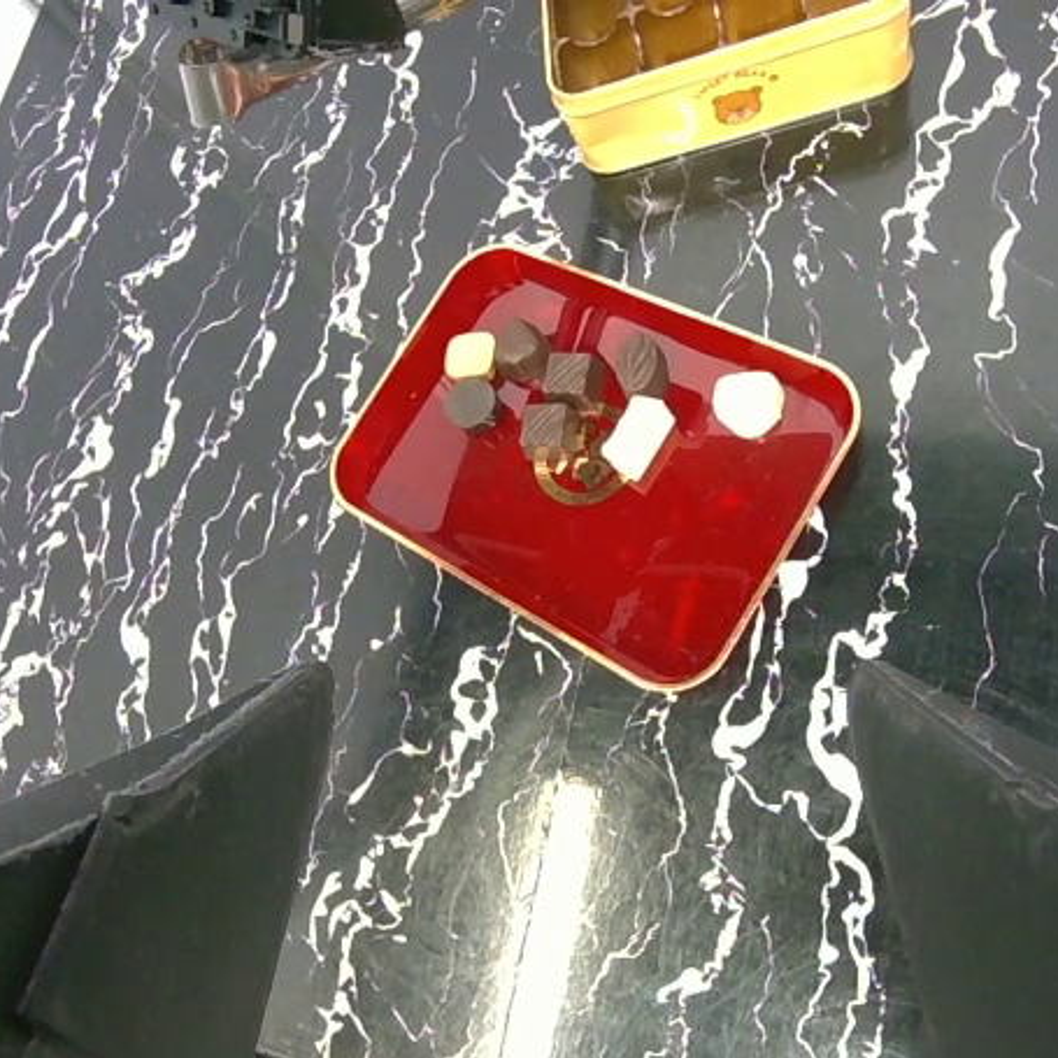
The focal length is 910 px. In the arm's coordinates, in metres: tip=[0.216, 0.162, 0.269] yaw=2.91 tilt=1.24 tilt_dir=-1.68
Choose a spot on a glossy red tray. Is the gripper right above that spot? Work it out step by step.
Glossy red tray: at (652, 580)
Going straight down, the gripper lands at: (800, 816)
Gap right in the picture ≈ -0.059 m
Gap up in the picture ≈ 0.108 m
Picture right, in the arm's axes = (cos(yaw), sin(yaw)) = (cos(2.91), sin(2.91)) = (-0.973, 0.230)
Picture up, in the arm's axes = (-sin(yaw), cos(yaw)) = (-0.230, -0.973)
Move = gap right × picture right + gap up × picture up = -0.059 × (-0.973, 0.230) + 0.108 × (-0.230, -0.973) = (0.033, -0.119) m
New position = tip + move = (0.216, 0.162) + (0.033, -0.119) = (0.249, 0.043) m
Distance to move = √(0.033² + (-0.119)²) = 0.123 m
Lined up (within 0.02 m)? 0.123 ≥ 0.02, so no
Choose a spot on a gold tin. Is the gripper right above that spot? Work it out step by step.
Gold tin: at (849, 56)
Going straight down, the gripper lands at: (800, 816)
Gap right in the picture ≈ 0.059 m
Gap up in the picture ≈ 0.355 m
Picture right, in the arm's axes = (cos(yaw), sin(yaw)) = (cos(2.91), sin(2.91)) = (-0.973, 0.230)
Picture up, in the arm's axes = (-sin(yaw), cos(yaw)) = (-0.230, -0.973)
Move = gap right × picture right + gap up × picture up = 0.059 × (-0.973, 0.230) + 0.355 × (-0.230, -0.973) = (-0.139, -0.332) m
New position = tip + move = (0.216, 0.162) + (-0.139, -0.332) = (0.077, -0.170) m
Distance to move = √((-0.139)² + (-0.332)²) = 0.360 m
Lined up (within 0.02 m)? 0.360 ≥ 0.02, so no
